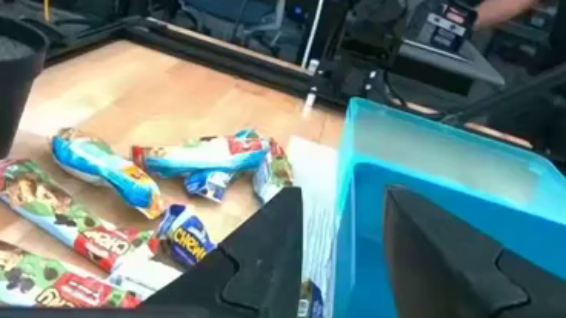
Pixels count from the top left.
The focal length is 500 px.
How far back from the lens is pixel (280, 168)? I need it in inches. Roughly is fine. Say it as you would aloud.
Nineteen inches
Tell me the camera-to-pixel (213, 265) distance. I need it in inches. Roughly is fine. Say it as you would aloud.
Three inches
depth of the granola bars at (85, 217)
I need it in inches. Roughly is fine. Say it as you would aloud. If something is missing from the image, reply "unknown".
Fifteen inches
